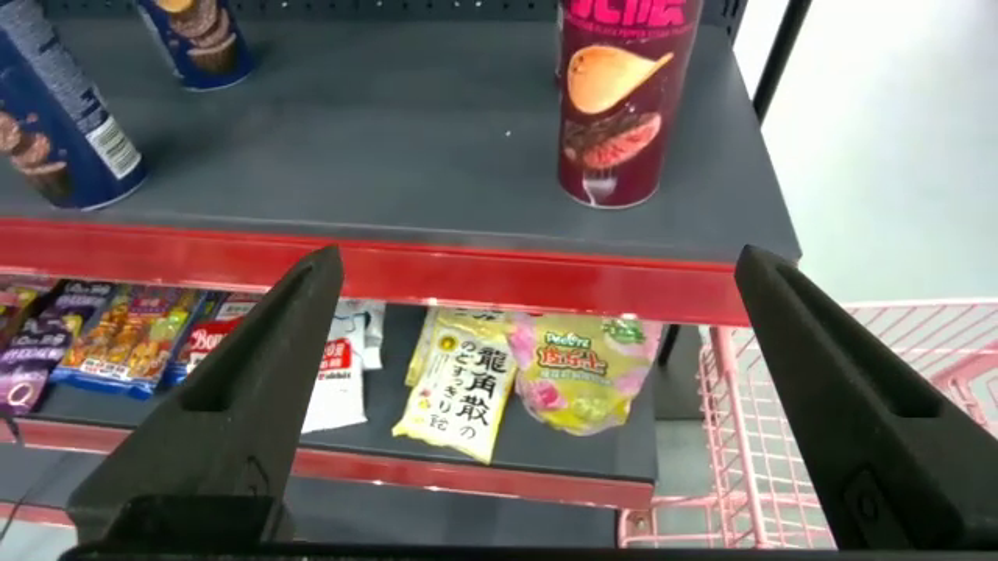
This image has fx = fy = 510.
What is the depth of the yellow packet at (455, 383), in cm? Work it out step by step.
Actual size ≈ 12.2 cm
Opposite edges: (420, 373), (506, 399)
Apparent size = √((506 - 420)² + (399 - 373)²) = 90 px
Depth = focal length × actual size / apparent size = 510 × 12.2 / 90 = 69.1 cm
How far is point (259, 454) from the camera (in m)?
0.084
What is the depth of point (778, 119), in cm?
188.5
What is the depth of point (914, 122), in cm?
184.7
